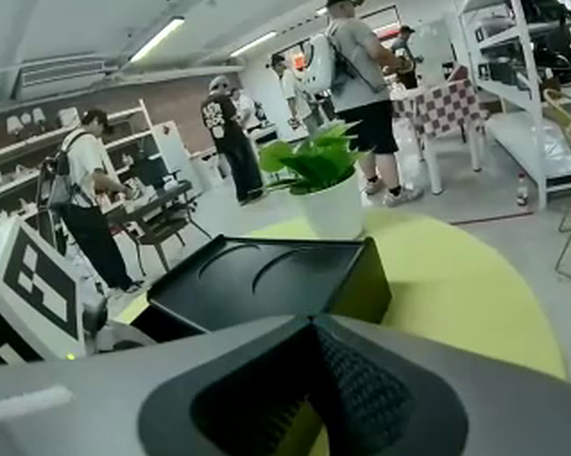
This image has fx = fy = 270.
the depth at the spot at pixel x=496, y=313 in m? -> 0.20 metres
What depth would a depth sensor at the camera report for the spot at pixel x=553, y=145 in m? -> 1.25 metres
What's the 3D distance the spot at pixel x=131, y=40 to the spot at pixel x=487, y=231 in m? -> 4.85 metres
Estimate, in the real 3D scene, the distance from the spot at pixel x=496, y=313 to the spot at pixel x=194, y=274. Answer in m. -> 0.33 metres
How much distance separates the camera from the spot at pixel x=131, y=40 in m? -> 3.20 metres
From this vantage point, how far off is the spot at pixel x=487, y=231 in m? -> 1.22 metres
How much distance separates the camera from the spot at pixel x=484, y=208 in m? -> 1.39 metres
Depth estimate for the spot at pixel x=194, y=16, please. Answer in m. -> 3.15 metres
